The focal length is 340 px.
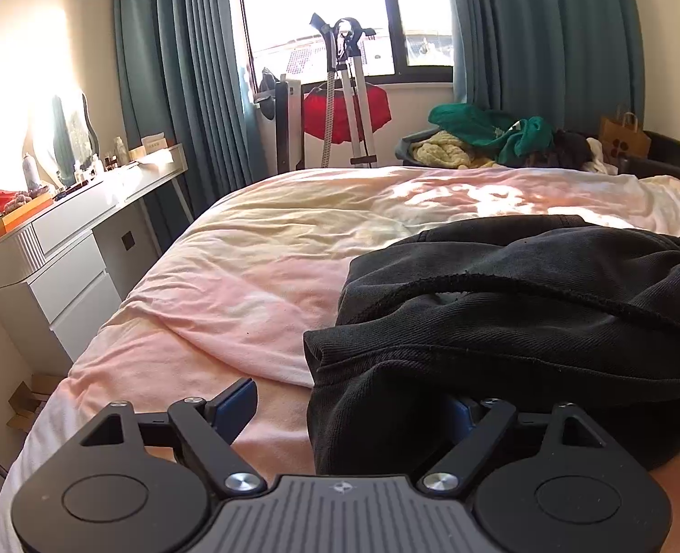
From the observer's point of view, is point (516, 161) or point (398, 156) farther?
point (398, 156)

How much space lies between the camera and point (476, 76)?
4.646 ft

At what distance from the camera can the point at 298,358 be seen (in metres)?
0.265

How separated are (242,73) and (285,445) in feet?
6.105

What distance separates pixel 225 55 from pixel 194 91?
0.921 feet

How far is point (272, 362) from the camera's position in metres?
0.258

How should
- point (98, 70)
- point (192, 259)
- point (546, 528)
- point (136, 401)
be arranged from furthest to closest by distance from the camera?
point (98, 70) → point (192, 259) → point (136, 401) → point (546, 528)

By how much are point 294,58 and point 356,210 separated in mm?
1692

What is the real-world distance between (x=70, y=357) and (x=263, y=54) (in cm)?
187.3

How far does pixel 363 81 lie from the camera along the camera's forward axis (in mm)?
1094

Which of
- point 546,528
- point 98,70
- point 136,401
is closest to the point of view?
point 546,528

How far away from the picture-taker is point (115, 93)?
1.475m

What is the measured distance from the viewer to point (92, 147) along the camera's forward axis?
1310 mm

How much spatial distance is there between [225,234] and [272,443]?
392mm

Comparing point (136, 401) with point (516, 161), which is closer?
point (136, 401)

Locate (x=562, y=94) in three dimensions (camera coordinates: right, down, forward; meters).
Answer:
(1.187, -1.019, 1.353)

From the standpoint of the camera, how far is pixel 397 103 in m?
1.650

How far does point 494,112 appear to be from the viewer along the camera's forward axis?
146.8cm

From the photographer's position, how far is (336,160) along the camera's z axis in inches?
60.52

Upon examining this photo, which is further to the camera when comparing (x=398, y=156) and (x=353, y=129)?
(x=398, y=156)

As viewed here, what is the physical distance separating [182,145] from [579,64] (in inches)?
90.34

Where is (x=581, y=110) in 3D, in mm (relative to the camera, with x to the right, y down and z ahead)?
(1368, -993, 1411)

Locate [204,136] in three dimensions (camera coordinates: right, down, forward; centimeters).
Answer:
(-76.6, -80.5, 171.4)
